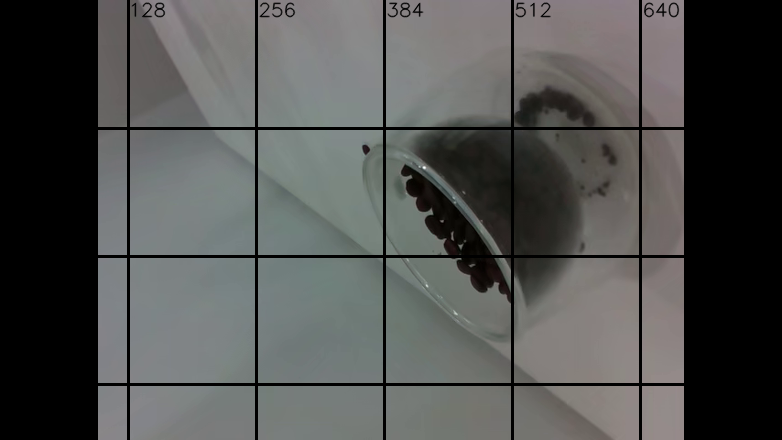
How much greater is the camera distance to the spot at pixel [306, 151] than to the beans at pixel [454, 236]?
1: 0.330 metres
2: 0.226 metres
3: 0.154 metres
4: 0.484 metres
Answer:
1
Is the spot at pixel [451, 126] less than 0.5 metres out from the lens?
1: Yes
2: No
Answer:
1
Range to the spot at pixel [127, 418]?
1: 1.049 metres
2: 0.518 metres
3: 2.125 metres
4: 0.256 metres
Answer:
2
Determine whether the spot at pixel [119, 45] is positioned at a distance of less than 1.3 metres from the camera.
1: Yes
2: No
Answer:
1
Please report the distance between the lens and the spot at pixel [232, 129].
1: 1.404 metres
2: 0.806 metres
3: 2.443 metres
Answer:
2
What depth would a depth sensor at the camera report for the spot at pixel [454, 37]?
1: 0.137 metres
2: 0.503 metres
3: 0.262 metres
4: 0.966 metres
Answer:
3
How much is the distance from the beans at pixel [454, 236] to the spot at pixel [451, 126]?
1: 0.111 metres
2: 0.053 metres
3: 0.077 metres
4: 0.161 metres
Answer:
2
